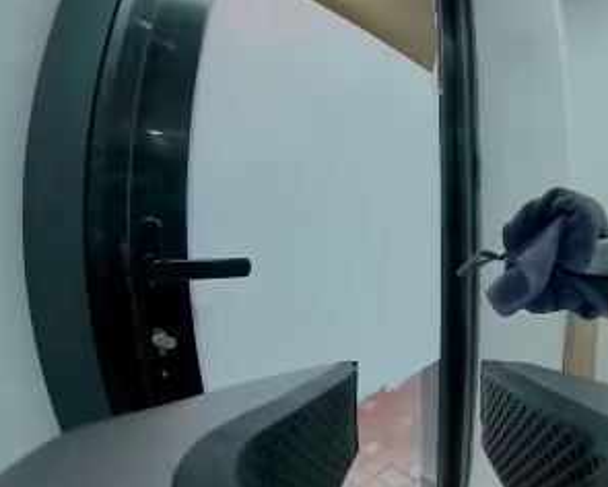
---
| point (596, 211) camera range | 16 cm |
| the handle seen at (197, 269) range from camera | 39 cm |
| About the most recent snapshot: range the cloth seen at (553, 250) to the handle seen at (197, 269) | 37 cm |
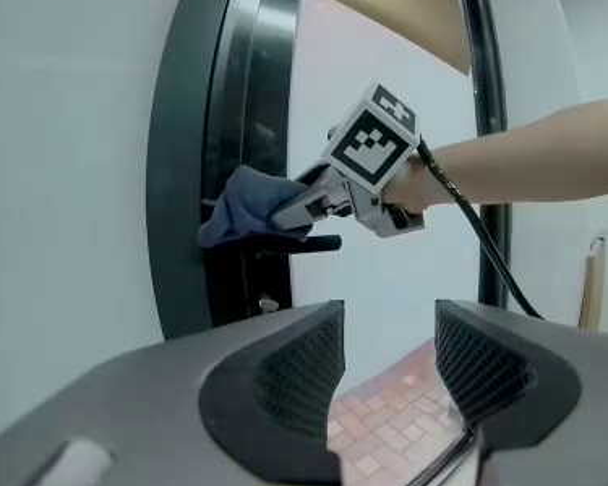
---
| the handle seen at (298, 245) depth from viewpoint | 35 cm |
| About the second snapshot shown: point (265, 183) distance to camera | 29 cm |
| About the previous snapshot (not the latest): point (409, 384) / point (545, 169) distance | 77 cm |
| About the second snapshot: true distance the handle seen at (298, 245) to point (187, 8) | 35 cm |
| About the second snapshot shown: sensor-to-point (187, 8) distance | 23 cm |
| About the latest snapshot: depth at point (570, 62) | 34 cm |
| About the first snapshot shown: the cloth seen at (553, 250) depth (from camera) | 17 cm |
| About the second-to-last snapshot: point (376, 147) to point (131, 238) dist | 49 cm |
